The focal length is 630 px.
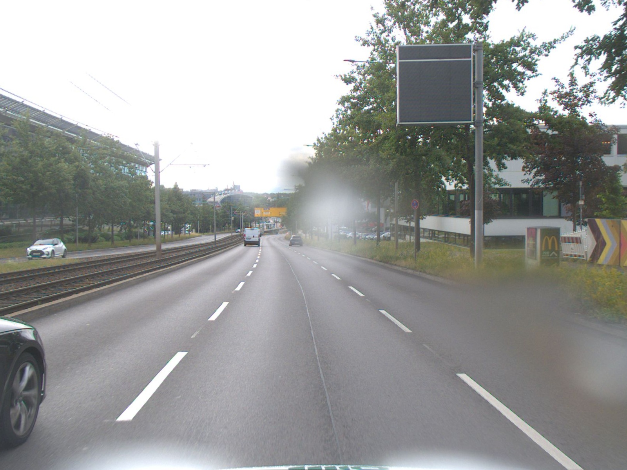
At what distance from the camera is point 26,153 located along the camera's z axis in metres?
57.6

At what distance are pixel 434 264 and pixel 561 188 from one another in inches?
548

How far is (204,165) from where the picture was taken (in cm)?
4212

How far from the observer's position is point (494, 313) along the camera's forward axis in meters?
12.6

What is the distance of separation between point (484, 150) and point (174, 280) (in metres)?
11.6

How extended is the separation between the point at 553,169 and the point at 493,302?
797 inches

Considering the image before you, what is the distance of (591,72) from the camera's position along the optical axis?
36.5ft

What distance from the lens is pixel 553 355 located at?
8.31 meters

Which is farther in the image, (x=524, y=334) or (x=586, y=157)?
(x=586, y=157)

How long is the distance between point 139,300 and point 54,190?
161ft

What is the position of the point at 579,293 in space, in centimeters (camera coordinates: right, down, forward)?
(509, 107, 1216)

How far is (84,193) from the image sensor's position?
6659 cm

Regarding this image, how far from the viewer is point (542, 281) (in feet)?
50.7

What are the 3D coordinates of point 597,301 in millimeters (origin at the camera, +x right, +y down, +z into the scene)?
(5210, 1162, 11703)

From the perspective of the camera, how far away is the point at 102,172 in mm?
78597

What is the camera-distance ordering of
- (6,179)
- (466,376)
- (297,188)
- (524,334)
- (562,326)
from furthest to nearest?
1. (297,188)
2. (6,179)
3. (562,326)
4. (524,334)
5. (466,376)

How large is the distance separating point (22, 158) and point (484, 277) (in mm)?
50882

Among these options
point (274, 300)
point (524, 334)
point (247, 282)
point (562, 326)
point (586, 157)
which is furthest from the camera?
point (586, 157)

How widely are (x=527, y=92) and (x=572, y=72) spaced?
41.5 feet

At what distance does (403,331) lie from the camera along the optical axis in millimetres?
10064

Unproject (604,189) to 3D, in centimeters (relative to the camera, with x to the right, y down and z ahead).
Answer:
(1588, -236, 3475)

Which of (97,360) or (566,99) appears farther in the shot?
(566,99)

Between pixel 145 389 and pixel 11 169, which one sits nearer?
pixel 145 389
